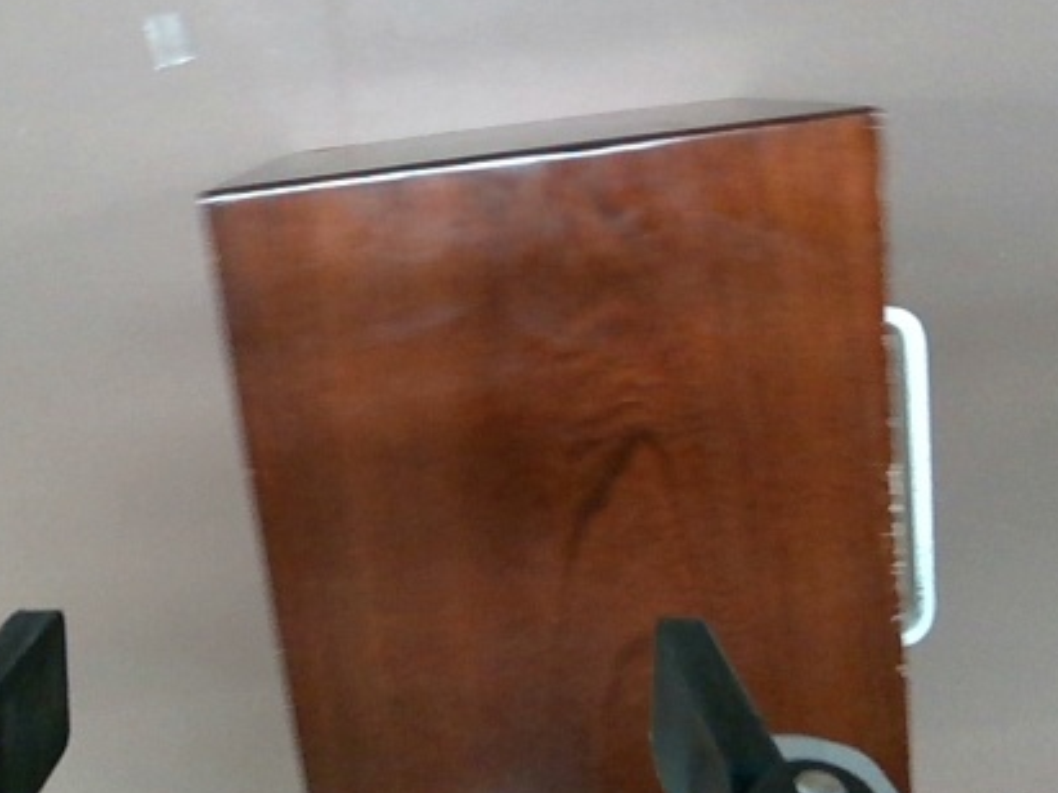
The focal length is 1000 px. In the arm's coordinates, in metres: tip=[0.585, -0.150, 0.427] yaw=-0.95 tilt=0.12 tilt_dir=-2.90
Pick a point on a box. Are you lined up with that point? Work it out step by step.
Box: at (585, 485)
Spot straight below the gripper: (423, 310)
Gap right in the picture: about 0.063 m
Gap up in the picture: about -0.072 m
Picture right, in the arm's axes = (cos(yaw), sin(yaw)) = (cos(-0.95), sin(-0.95)) = (0.582, -0.813)
Picture up, in the arm's axes = (-sin(yaw), cos(yaw)) = (0.813, 0.582)
Move = gap right * picture right + gap up * picture up = 0.063 * (0.582, -0.813) + (-0.072) * (0.813, 0.582) = (-0.022, -0.093) m
Target = tip + move = (0.585, -0.150) + (-0.022, -0.093) = (0.563, -0.243) m
Distance to move = sqrt((-0.022)^2 + (-0.093)^2) = 0.096 m
Lined up (within 0.02 m)? 0.096 >= 0.02, so no
